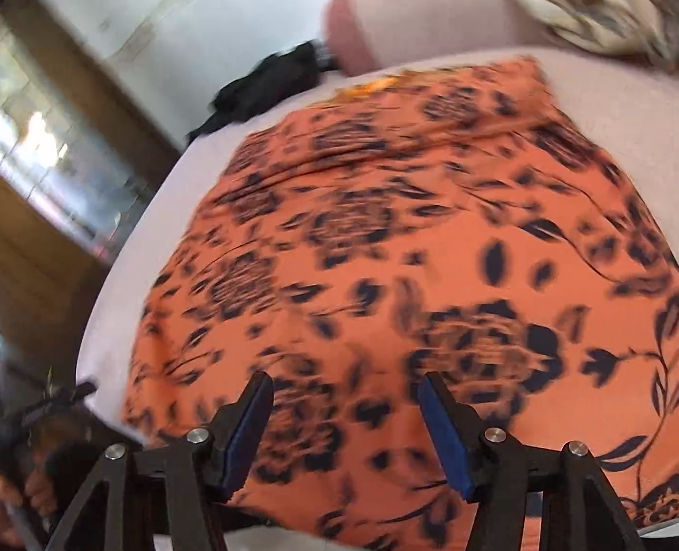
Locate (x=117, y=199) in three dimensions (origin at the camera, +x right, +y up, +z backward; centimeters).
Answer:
(-83.0, 30.0, -86.9)

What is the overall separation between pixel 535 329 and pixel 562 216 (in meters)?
0.080

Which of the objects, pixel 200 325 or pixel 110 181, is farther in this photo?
pixel 110 181

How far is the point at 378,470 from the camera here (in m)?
0.114

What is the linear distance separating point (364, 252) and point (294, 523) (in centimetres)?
16.4

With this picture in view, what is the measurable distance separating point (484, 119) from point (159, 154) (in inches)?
48.94

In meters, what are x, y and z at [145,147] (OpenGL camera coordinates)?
(-0.786, 0.534, -0.948)

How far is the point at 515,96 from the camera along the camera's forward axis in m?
0.197

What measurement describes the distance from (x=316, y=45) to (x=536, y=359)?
76.7 cm

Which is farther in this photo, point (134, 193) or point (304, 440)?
point (134, 193)

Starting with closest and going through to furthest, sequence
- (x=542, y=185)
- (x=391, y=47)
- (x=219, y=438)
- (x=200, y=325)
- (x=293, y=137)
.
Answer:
1. (x=219, y=438)
2. (x=542, y=185)
3. (x=200, y=325)
4. (x=293, y=137)
5. (x=391, y=47)

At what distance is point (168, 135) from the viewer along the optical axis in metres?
1.028

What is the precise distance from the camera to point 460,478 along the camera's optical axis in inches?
2.41

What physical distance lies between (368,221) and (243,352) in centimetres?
12.0

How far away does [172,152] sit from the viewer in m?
1.059

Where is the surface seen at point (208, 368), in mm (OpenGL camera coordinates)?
(-88, -62, -180)

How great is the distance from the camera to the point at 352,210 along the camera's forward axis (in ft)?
0.708

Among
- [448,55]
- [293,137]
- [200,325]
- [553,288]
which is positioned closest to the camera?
[553,288]

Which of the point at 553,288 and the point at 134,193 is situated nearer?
the point at 553,288

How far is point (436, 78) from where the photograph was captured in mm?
301

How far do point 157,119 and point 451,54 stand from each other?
1.161 meters

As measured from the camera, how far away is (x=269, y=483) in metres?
0.127

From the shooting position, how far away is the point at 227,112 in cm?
63.3
